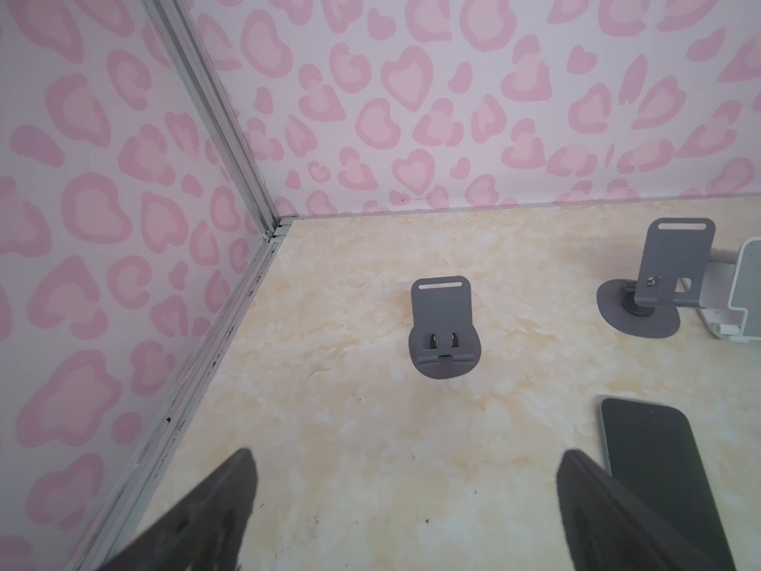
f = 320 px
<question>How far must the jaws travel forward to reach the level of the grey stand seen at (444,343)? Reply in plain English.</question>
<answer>Looks like 20.1 cm.</answer>
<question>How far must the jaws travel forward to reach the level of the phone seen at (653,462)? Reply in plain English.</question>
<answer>Looks like 11.4 cm.</answer>
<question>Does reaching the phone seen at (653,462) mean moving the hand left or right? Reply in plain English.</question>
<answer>Should be right.</answer>
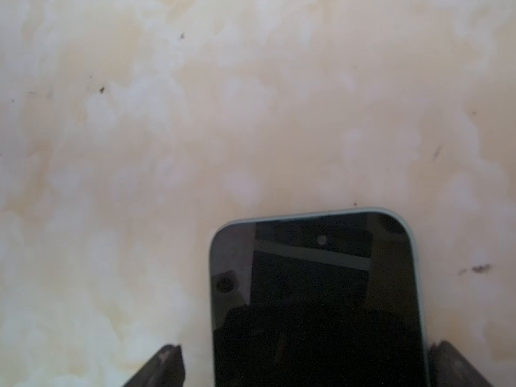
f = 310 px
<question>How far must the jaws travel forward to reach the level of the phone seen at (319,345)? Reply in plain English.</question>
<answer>Looks like 0.7 cm.</answer>
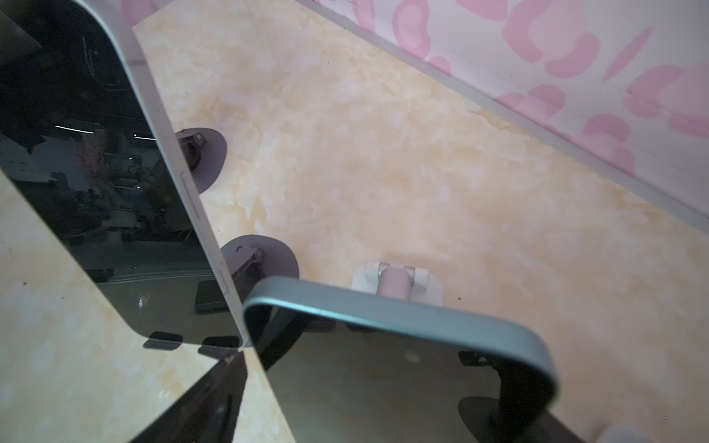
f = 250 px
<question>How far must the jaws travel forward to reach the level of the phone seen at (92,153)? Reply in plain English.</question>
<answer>Looks like 2.0 cm.</answer>
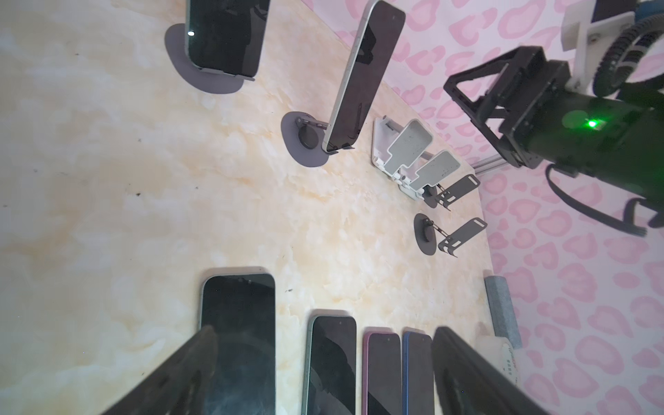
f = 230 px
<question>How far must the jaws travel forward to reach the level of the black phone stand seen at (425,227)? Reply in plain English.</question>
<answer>Looks like 35.6 cm.</answer>
